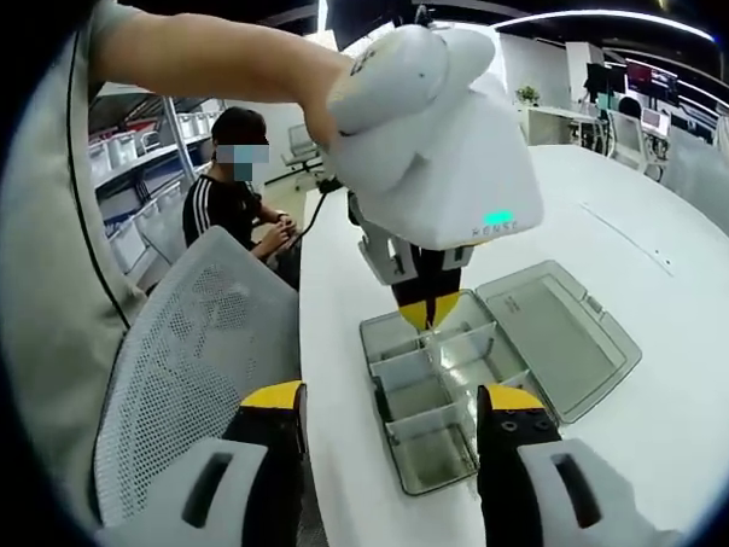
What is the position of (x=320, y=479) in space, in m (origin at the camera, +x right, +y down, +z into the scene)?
(-0.042, 0.179, 0.166)

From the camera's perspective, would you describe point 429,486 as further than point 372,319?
No

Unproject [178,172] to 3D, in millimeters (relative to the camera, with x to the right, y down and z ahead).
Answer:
(-1694, -899, 1704)

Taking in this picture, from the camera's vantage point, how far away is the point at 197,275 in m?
0.251

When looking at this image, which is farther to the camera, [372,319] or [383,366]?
[372,319]

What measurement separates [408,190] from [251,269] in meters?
0.304

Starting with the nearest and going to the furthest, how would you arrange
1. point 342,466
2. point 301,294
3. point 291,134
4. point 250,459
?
point 250,459
point 342,466
point 301,294
point 291,134

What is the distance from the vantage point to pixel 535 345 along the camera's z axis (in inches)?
7.72

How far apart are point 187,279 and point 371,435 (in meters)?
0.250

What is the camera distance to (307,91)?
10.8 cm

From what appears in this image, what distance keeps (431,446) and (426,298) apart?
0.414ft

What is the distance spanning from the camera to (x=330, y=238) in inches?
19.24

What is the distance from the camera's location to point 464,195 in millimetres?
67

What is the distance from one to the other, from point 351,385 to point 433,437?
9.7 cm

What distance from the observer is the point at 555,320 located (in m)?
0.210

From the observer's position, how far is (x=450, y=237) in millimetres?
73

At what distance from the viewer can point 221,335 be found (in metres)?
0.250

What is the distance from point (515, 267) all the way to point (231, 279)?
1.233ft

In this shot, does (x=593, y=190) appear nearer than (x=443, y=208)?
No

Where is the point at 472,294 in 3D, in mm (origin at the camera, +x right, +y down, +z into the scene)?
(105, 20, 234)

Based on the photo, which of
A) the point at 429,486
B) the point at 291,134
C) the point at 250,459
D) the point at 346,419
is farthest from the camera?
the point at 291,134

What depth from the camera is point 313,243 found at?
0.489 m

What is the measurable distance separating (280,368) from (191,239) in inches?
26.40
